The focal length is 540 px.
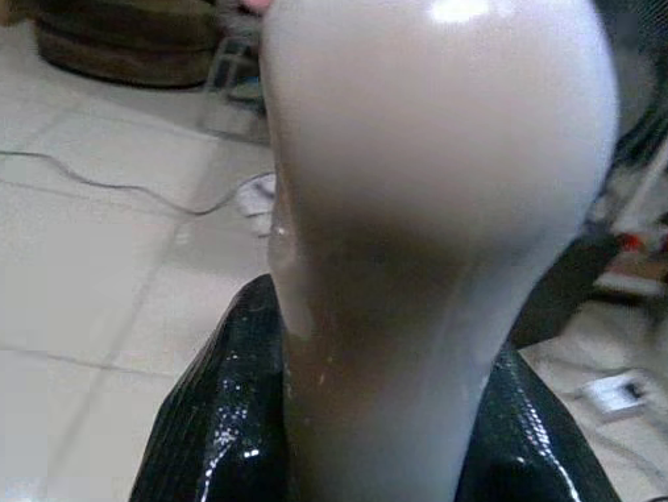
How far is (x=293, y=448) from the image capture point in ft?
0.200

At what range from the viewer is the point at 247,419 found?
57mm

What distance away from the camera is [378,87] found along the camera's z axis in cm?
5.3

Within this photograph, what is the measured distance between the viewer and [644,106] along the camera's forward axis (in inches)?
34.96

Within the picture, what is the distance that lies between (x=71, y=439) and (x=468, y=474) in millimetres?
864

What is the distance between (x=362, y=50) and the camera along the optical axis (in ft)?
0.174

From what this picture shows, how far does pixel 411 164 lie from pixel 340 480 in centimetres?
3.5

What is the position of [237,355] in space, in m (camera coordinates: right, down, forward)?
(-0.012, 0.012, 0.064)

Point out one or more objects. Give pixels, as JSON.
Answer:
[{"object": "broom handle", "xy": [432, 193]}]

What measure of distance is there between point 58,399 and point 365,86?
912 millimetres

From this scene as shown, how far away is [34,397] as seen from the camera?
2.658 ft

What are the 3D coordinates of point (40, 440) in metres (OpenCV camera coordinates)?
(-0.432, 0.280, 0.765)

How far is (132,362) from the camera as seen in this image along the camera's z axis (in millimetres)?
898

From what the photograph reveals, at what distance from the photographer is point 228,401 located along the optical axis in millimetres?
59
